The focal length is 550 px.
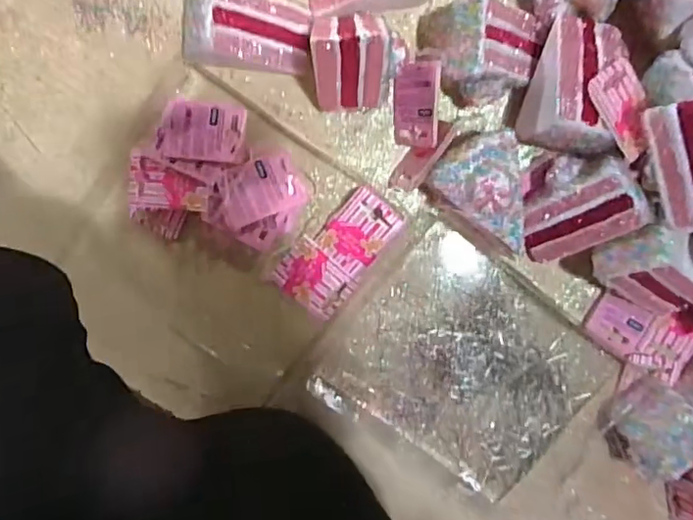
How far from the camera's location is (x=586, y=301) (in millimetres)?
439

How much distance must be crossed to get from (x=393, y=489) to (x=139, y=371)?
0.233 metres

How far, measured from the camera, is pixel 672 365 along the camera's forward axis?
1.483 ft

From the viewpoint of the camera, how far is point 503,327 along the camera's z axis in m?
0.447

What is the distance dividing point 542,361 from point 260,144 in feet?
0.935

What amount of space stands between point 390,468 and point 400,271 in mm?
168

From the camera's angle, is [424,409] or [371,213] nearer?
[371,213]

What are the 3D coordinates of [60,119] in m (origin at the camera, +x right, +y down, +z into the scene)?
(-0.219, -0.107, 0.416)

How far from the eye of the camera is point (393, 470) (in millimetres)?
463

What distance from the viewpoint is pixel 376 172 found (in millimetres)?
431

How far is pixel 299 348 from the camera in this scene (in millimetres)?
454

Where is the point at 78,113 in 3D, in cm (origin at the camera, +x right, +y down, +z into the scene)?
(-20.5, -11.3, 41.6)

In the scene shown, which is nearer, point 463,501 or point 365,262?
point 365,262

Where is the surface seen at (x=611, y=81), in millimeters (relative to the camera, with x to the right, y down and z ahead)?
(175, -118, 364)

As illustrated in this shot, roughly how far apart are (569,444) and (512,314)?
125 mm

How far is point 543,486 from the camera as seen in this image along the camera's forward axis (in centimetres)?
46.9

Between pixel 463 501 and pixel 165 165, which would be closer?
pixel 165 165

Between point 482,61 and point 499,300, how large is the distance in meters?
0.185

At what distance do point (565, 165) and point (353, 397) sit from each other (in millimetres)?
242

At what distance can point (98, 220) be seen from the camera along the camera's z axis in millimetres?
431

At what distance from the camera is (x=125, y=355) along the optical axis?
0.446m
